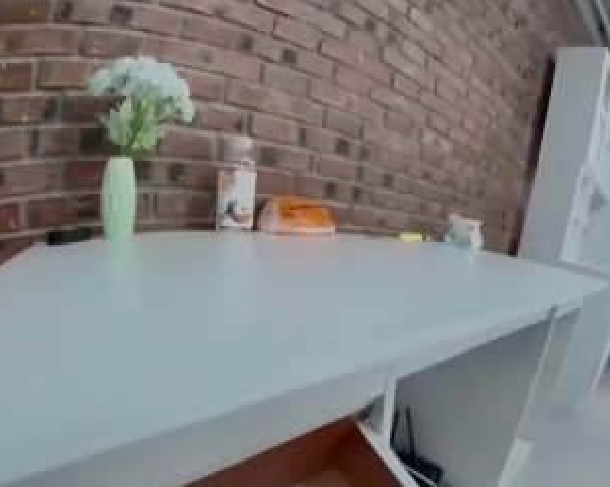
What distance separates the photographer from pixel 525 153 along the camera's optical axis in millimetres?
1347

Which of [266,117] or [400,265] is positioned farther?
[266,117]

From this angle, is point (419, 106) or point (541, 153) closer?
point (419, 106)

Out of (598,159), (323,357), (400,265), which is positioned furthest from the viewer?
(598,159)

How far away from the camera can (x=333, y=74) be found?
803 mm

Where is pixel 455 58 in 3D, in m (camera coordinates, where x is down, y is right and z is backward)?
(-0.683, 0.450, -0.990)

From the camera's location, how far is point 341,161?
0.86 meters

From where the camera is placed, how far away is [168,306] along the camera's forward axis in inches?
8.38

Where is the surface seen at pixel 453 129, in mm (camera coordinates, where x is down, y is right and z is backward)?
(-439, 490, -1050)

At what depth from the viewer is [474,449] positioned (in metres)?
0.63

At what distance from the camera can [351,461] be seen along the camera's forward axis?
0.27 metres

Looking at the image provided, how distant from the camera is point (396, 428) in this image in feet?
2.89

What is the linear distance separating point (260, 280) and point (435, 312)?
157 mm

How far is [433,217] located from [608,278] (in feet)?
2.91

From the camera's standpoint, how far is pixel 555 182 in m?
1.21

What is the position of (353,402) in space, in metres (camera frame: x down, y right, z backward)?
(0.122, 0.031, -0.222)

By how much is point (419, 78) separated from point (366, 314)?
0.97 m

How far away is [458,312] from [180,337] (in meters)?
0.19

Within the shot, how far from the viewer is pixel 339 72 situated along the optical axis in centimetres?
81.0

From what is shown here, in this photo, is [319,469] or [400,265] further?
[400,265]

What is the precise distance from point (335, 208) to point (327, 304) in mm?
666

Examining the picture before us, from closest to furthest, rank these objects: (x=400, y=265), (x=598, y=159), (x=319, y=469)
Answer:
1. (x=319, y=469)
2. (x=400, y=265)
3. (x=598, y=159)

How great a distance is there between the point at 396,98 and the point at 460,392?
875 millimetres
